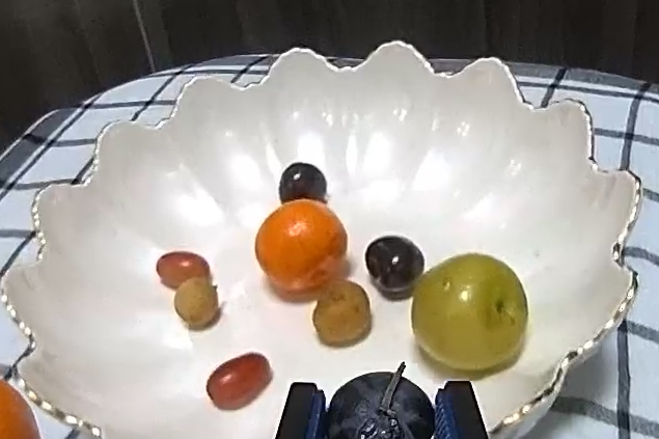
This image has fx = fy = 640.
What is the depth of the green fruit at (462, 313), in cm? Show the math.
Physical size ~ 4.7 cm
Endpoints: (410, 313), (527, 313)
Apparent size = 527 - 410 = 117 px
Depth = focal length * physical size / apparent size = 640 * 4.7 / 117 = 25.7 cm
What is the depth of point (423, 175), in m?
0.363
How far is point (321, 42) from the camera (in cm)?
75.2
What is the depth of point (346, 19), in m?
0.748
